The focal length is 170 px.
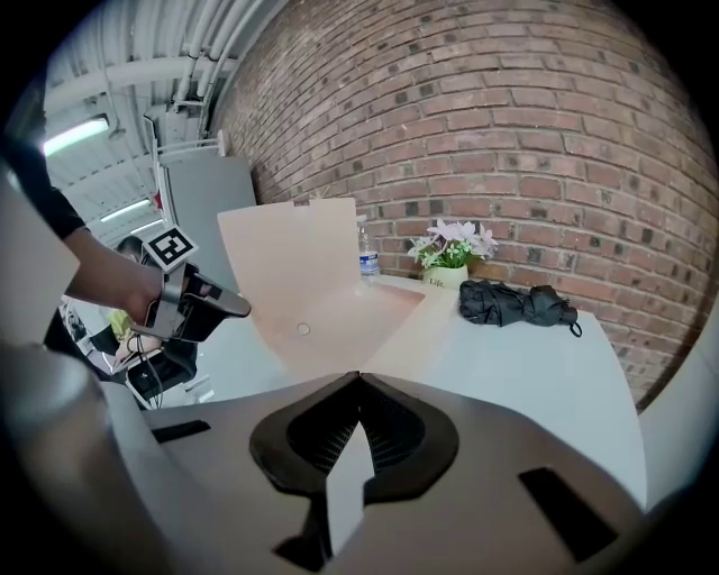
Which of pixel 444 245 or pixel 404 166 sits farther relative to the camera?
pixel 404 166

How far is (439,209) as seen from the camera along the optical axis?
43.9 centimetres

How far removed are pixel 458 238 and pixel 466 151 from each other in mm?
252

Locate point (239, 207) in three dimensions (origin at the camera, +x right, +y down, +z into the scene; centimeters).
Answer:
(-73.3, -49.8, 83.9)

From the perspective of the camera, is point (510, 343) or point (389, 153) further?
point (389, 153)

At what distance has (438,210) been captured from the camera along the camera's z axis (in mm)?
443

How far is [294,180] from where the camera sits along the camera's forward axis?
733 mm

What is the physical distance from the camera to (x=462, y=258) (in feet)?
1.27

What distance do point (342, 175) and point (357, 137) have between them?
152mm

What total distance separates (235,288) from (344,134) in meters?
1.01

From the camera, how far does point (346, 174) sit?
564 millimetres

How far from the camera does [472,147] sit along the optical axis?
0.31m

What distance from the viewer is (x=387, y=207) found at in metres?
0.54

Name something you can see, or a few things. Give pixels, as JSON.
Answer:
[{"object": "upright sheet", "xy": [296, 253]}]

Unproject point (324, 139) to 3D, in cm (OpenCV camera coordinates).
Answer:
(-14.7, -59.9, 54.0)

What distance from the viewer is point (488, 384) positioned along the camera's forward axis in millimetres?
197

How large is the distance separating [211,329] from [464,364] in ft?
1.37

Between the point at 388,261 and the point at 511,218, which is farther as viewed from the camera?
the point at 388,261
